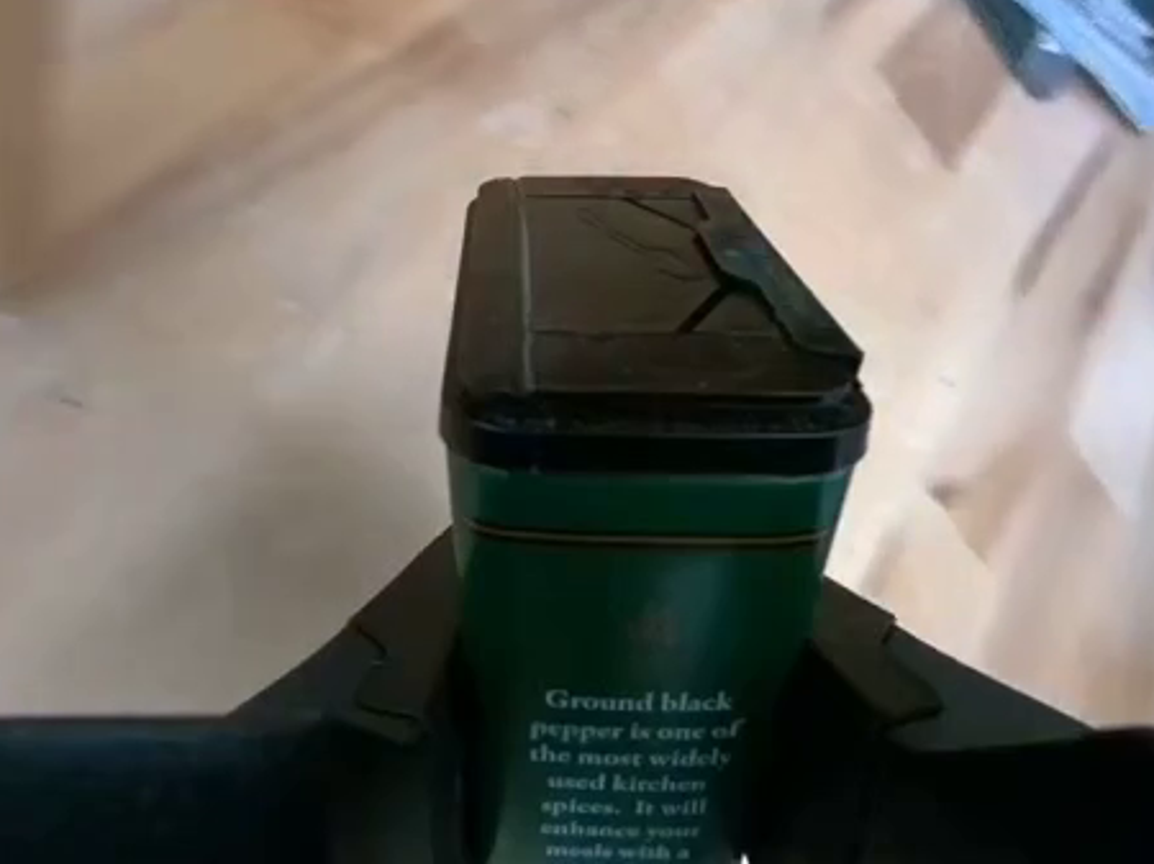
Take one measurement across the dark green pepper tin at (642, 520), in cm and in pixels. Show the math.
True size ≈ 2.9 cm
Edge pixels: (455, 520), (834, 520)
Size in the image = 834 - 455 = 379 px
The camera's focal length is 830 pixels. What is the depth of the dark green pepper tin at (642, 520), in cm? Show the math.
Distance = focal length * true size / size in the image = 830 * 2.9 / 379 = 6.4 cm
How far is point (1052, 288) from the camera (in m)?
0.302
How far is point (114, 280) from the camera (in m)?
0.134
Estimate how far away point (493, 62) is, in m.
0.187
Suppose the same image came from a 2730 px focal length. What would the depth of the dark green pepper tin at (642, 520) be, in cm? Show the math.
Distance = focal length * true size / size in the image = 2730 * 2.9 / 379 = 20.9 cm
